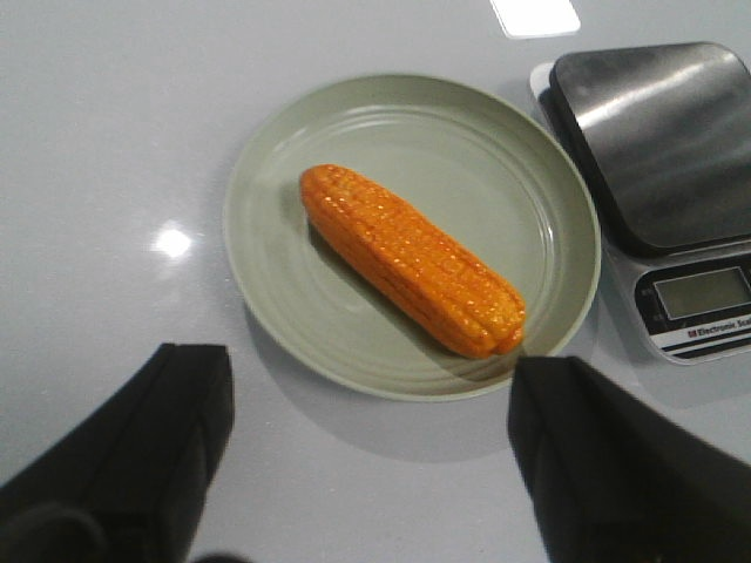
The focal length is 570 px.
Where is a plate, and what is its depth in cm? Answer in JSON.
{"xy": [447, 146], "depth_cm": 35.1}
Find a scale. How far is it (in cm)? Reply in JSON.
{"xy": [650, 120], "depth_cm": 34.0}
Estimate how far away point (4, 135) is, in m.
0.328
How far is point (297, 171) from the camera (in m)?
0.328
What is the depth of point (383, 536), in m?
0.257
